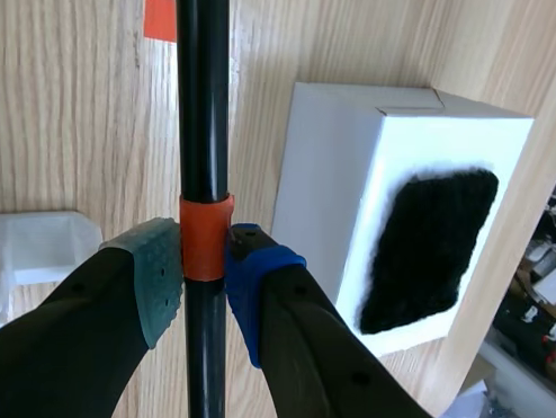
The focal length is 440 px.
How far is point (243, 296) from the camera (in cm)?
9.9
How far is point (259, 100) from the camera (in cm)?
24.8
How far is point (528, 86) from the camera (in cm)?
33.1
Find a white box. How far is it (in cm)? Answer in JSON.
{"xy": [358, 140], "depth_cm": 20.3}
